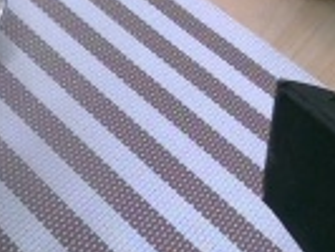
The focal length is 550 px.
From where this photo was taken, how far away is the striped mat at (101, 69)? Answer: 8.9 inches
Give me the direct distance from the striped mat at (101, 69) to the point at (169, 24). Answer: 1.8 inches
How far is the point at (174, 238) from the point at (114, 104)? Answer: 2.2 inches
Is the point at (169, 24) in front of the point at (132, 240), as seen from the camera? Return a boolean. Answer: false
